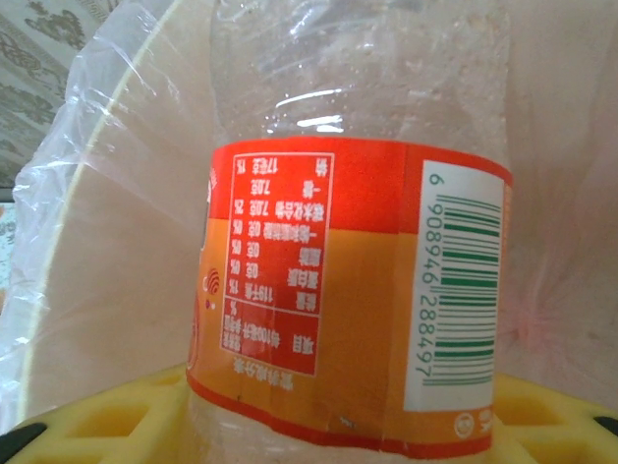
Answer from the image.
the pinkish liner at (104, 192) distance to camera: 12.3 cm
the pinkish liner at (104, 192) to the point at (20, 411) straight line: 6.8 cm
the point at (182, 375) depth (from camera): 8.2 cm
distance from camera to the orange-labelled bottle at (349, 291): 5.3 cm
